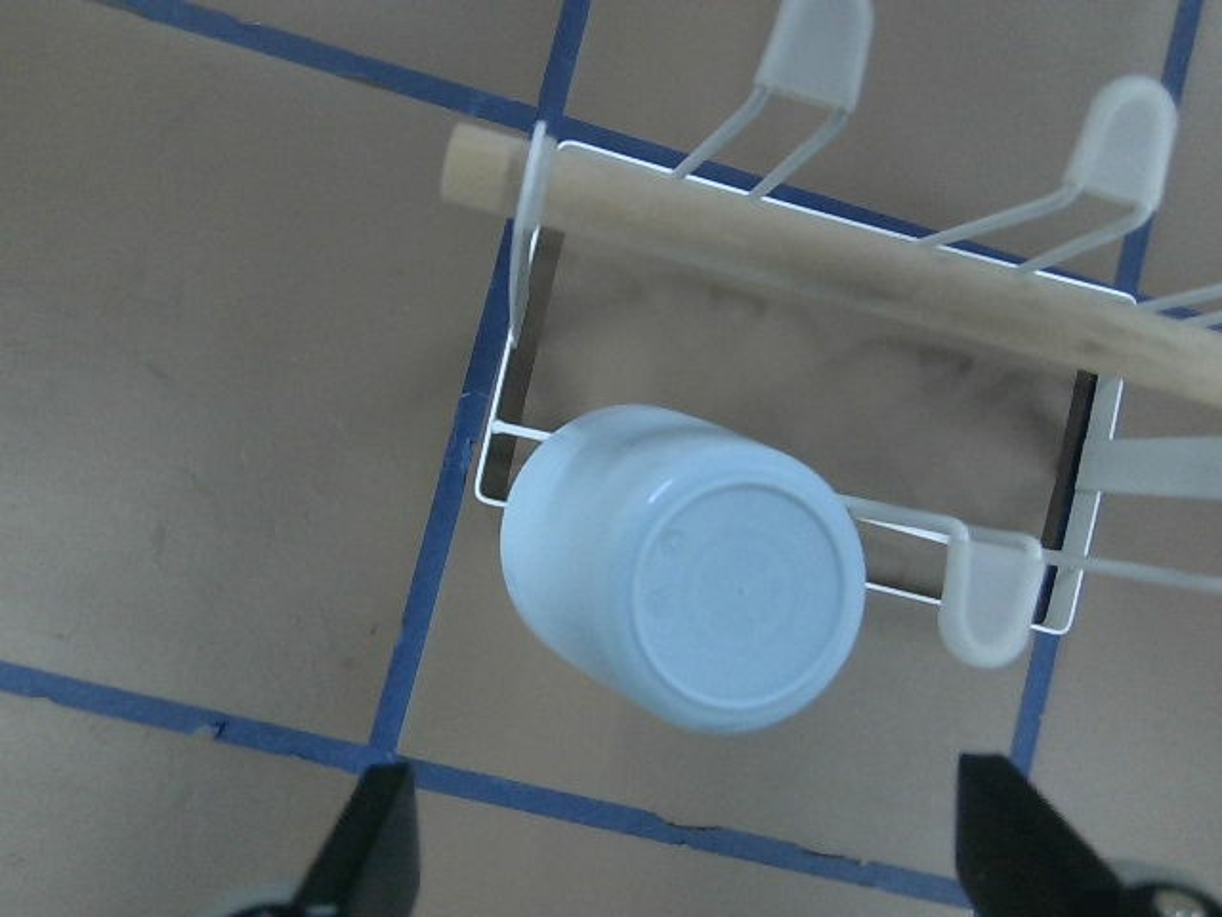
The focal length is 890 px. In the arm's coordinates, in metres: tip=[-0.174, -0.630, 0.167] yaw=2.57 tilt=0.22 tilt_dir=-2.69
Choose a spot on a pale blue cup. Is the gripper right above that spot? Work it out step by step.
Pale blue cup: at (678, 566)
Where the gripper would land: (598, 651)
Error right in the picture ≈ 0.002 m
Error up in the picture ≈ 0.038 m
Picture right, in the arm's axes = (cos(yaw), sin(yaw)) = (cos(2.57), sin(2.57)) = (-0.841, 0.541)
Picture up, in the arm's axes = (-sin(yaw), cos(yaw)) = (-0.541, -0.841)
Move = error right × picture right + error up × picture up = 0.002 × (-0.841, 0.541) + 0.038 × (-0.541, -0.841) = (-0.022, -0.031) m
Target = tip + move = (-0.174, -0.630) + (-0.022, -0.031) = (-0.196, -0.661) m
Distance to move = √((-0.022)² + (-0.031)²) = 0.038 m
Lined up (within 0.02 m)? 0.038 ≥ 0.02, so no
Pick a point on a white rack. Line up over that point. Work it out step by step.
White rack: at (995, 608)
Where the gripper would land: (598, 651)
Error right in the picture ≈ 0.067 m
Error up in the picture ≈ 0.027 m
Picture right, in the arm's axes = (cos(yaw), sin(yaw)) = (cos(2.57), sin(2.57)) = (-0.841, 0.541)
Picture up, in the arm's axes = (-sin(yaw), cos(yaw)) = (-0.541, -0.841)
Move = error right × picture right + error up × picture up = 0.067 × (-0.841, 0.541) + 0.027 × (-0.541, -0.841) = (-0.071, 0.014) m
Target = tip + move = (-0.174, -0.630) + (-0.071, 0.014) = (-0.245, -0.616) m
Distance to move = √((-0.071)² + 0.014²) = 0.072 m
Lined up before the move (within 0.02 m)? 0.072 ≥ 0.02, so no
